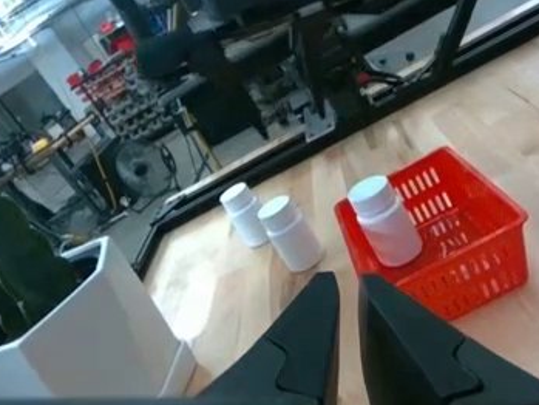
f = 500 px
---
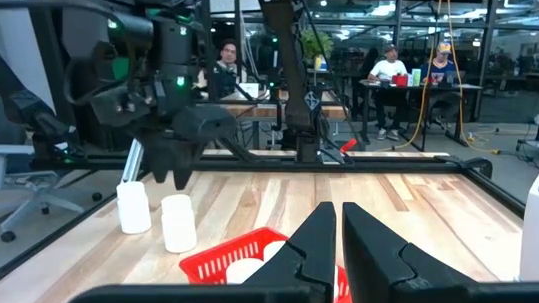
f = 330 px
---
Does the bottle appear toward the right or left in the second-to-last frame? right
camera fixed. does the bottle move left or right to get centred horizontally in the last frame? right
